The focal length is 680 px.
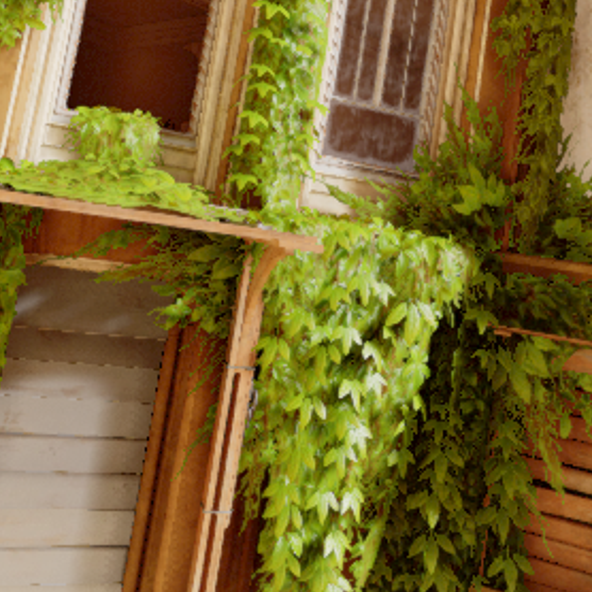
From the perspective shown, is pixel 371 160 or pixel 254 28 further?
pixel 371 160

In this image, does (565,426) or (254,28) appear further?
(565,426)

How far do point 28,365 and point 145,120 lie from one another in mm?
2118

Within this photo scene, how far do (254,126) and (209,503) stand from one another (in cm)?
295

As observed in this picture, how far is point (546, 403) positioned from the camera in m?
6.20

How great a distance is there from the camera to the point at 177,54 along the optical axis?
523 inches

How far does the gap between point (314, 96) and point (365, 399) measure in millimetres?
2606

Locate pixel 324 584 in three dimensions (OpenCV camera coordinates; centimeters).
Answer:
(26, 222, 604)

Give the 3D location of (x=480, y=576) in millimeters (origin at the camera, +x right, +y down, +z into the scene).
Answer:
(1634, 2347, 6450)

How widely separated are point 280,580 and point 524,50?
5021 mm

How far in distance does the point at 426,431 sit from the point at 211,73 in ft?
11.9

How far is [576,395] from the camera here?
6.10 meters

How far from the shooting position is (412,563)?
250 inches

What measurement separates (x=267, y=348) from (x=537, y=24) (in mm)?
3909

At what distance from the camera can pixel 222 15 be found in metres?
5.61

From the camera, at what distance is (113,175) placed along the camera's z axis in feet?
17.3

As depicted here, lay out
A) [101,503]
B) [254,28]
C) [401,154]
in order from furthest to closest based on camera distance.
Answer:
[401,154]
[101,503]
[254,28]

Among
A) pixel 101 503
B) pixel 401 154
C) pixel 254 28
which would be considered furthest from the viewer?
pixel 401 154

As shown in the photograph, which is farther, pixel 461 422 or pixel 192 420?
pixel 461 422

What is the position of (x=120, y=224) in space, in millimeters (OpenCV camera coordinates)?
(-1361, -603, 5436)

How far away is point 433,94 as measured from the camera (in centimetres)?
635

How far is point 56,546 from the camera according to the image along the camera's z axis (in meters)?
5.91

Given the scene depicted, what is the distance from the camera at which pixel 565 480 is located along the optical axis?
636cm
